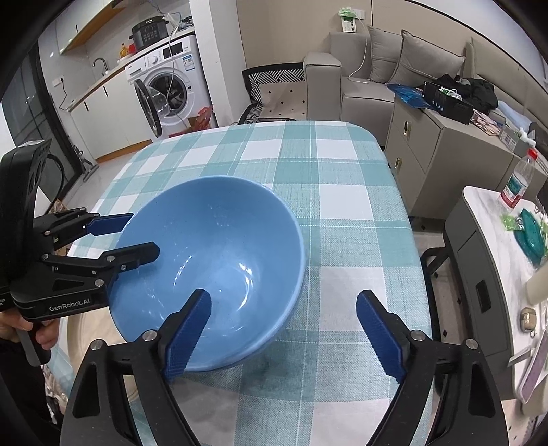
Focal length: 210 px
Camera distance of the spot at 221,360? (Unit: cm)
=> roughly 9.9 centimetres
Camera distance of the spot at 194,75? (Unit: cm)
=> roughly 93.8 centimetres
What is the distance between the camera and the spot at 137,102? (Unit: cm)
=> roughly 112.2 centimetres
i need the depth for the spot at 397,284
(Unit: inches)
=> roughly 8.3 inches
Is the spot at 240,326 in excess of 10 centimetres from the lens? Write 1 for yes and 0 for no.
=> 1
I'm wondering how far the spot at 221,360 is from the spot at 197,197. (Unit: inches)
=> roughly 6.0 inches
